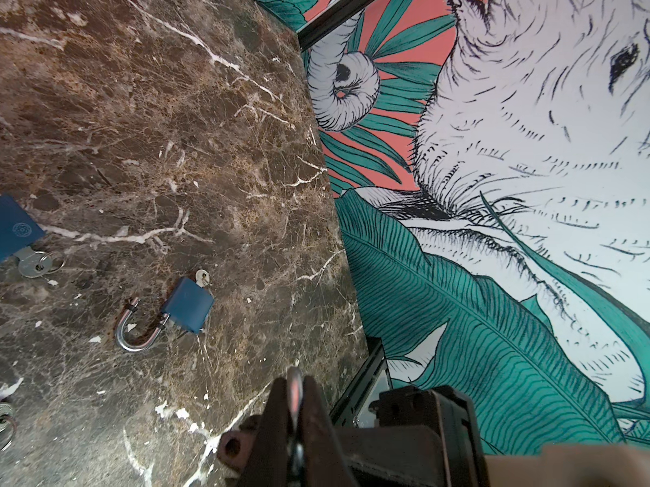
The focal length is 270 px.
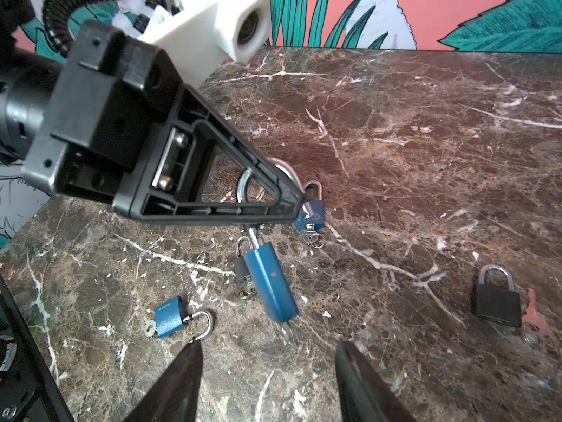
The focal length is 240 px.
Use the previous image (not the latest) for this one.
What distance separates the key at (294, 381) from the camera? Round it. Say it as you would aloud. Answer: Nine centimetres.
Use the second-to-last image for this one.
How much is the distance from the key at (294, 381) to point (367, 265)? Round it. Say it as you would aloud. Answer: Sixty-two centimetres.
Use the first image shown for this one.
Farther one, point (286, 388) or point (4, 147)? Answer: Point (4, 147).
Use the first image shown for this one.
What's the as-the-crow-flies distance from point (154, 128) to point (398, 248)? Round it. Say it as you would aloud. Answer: Fifty-four centimetres.
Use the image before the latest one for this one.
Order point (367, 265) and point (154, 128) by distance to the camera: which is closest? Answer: Point (154, 128).
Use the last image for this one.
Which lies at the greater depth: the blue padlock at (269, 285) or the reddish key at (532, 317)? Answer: The reddish key.
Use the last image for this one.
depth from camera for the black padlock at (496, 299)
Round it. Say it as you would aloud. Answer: Twenty-two centimetres.
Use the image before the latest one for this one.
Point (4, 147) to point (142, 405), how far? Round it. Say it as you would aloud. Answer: Twenty-three centimetres.
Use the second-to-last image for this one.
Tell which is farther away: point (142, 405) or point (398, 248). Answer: Point (398, 248).
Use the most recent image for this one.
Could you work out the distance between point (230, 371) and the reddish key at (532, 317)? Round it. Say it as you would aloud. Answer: Twenty-nine centimetres.
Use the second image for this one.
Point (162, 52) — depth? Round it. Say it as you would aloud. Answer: Nine centimetres.
